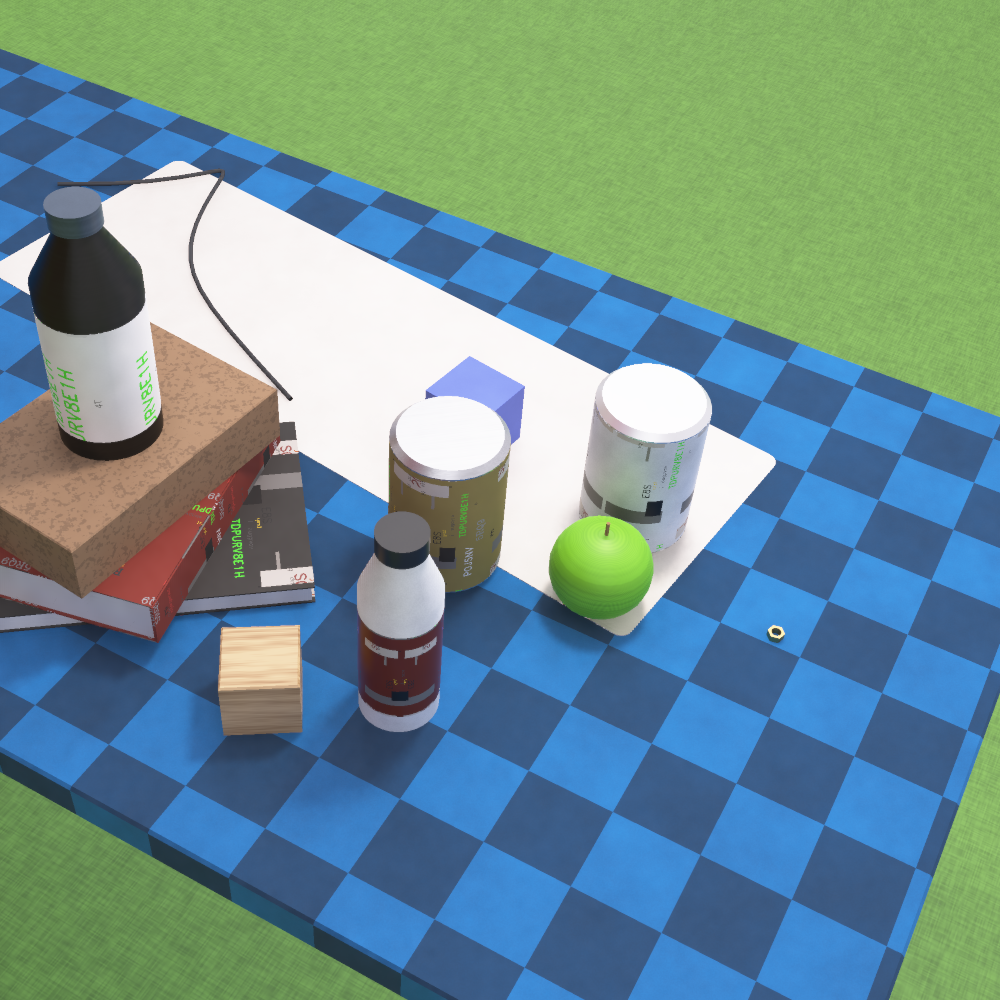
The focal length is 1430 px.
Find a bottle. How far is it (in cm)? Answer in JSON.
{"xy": [94, 332], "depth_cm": 78.9}
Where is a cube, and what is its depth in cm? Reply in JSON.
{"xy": [260, 680], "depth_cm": 80.8}
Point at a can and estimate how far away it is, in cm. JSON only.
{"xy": [646, 450], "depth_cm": 88.2}
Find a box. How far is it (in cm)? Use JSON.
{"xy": [139, 492], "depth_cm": 84.2}
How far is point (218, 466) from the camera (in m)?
0.895
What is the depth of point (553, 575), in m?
0.891
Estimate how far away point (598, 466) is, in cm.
91.5
